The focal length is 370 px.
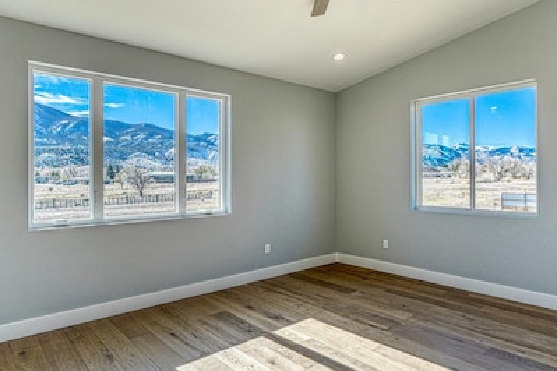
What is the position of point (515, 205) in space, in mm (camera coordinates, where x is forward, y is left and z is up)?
(3870, -2590, -220)

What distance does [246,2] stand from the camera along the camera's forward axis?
3239 mm

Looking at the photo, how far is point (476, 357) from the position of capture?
2.65 meters

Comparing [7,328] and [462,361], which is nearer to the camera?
[462,361]

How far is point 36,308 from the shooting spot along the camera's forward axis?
10.7 feet

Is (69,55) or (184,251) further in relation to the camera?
(184,251)

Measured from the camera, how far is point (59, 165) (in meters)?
3.45

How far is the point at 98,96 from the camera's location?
366 cm

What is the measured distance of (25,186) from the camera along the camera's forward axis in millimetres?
3231

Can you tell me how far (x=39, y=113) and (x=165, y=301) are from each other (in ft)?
7.08

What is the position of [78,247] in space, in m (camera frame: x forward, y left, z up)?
(3.49, 1.82, -0.57)

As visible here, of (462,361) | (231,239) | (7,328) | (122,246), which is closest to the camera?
(462,361)

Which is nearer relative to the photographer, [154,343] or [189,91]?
[154,343]

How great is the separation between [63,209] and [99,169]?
48 centimetres

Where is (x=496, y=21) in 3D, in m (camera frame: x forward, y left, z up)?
(3.94, -2.40, 1.80)

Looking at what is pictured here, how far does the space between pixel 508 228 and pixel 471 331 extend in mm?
1396

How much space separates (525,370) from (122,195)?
3734mm

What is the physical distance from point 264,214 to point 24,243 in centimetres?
258

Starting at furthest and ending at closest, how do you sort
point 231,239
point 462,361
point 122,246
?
point 231,239 > point 122,246 > point 462,361

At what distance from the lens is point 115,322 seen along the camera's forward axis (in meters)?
3.47

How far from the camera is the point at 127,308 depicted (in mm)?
3730

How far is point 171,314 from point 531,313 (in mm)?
3519

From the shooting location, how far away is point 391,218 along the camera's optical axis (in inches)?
196
